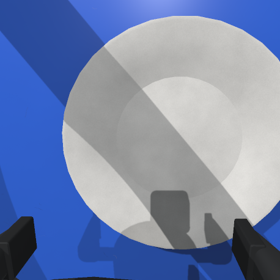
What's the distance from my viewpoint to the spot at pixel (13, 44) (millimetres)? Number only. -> 220
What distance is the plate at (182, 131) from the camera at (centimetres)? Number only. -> 21.7
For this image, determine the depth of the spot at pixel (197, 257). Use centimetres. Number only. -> 25.2
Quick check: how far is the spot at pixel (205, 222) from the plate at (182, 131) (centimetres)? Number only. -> 9.5
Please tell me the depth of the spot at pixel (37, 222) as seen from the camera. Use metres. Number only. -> 0.262
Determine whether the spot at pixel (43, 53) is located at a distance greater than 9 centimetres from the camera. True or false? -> true
